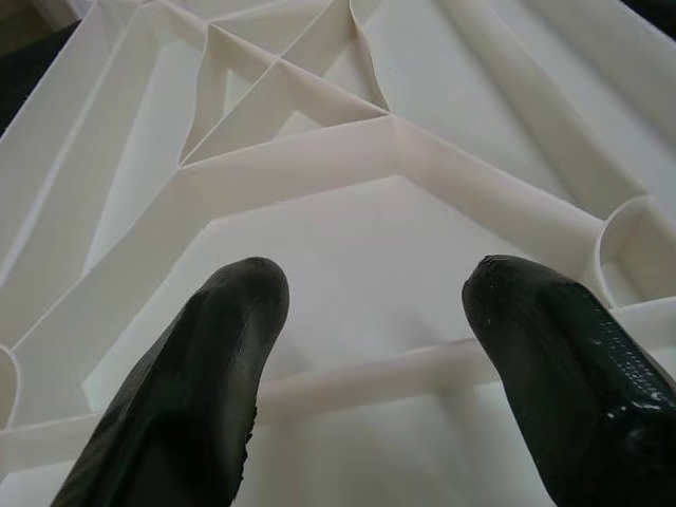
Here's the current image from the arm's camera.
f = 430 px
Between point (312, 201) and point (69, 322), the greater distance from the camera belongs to point (312, 201).
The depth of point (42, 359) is 13.0 centimeters.
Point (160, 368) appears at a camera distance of 6.2 centimeters.
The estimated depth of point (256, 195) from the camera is 17.8 centimeters.
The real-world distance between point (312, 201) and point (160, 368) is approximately 12.3 centimeters.
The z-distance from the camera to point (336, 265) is 15.6 centimeters.
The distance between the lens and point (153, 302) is 16.0 centimeters.
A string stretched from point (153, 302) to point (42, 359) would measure 3.9 centimeters.
